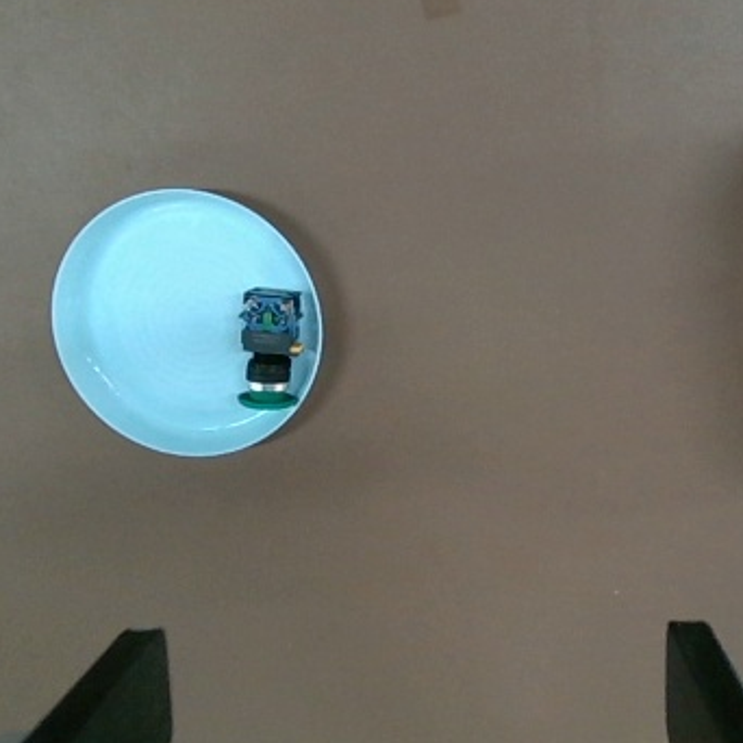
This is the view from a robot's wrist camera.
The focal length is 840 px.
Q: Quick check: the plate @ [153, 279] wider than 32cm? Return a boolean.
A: false
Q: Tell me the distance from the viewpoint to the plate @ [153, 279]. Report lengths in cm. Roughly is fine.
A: 58cm
